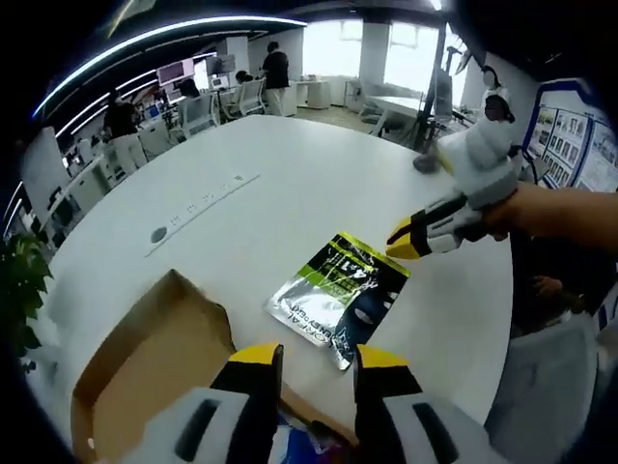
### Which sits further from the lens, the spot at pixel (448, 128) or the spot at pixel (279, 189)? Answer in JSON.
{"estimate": "spot at pixel (448, 128)"}

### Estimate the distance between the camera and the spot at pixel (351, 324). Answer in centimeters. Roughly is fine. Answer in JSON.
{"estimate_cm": 21}

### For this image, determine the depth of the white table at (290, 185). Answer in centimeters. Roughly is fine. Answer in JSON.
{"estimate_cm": 39}

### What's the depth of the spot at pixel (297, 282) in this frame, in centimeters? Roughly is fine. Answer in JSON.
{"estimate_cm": 25}

